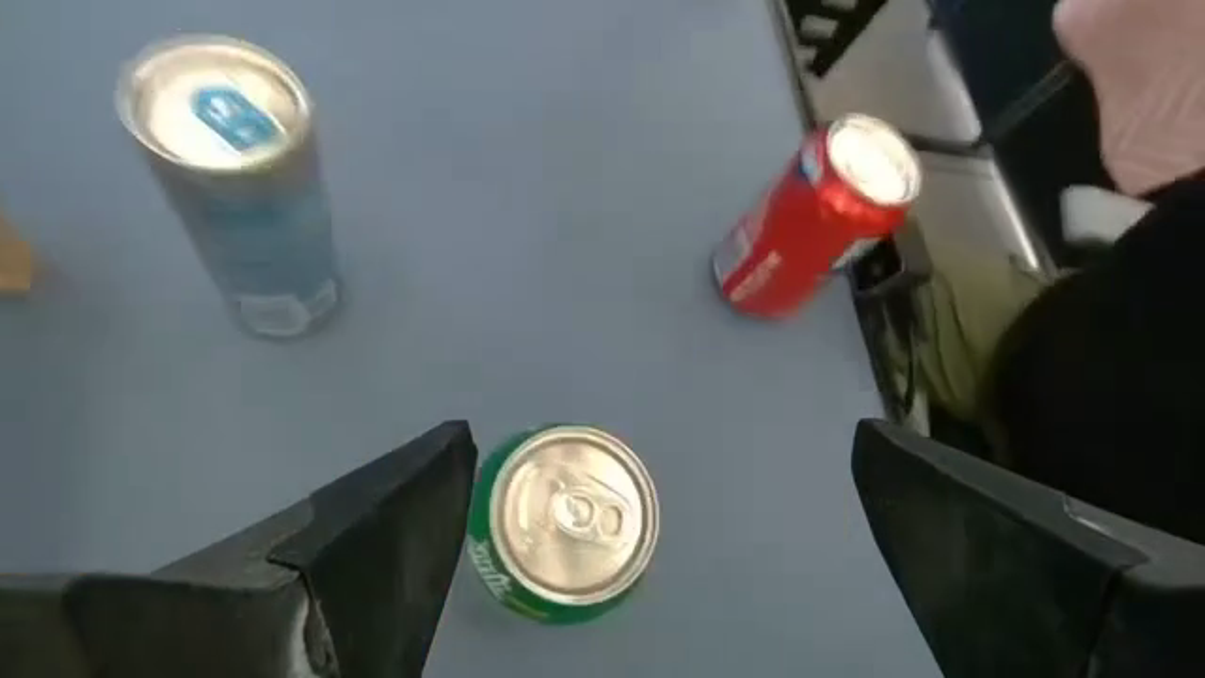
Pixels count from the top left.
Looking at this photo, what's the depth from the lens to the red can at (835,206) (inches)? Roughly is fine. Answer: Approximately 12 inches.
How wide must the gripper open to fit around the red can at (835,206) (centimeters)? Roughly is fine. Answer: Around 6 centimeters across.
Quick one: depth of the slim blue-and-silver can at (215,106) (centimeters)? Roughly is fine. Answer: Approximately 19 centimeters.
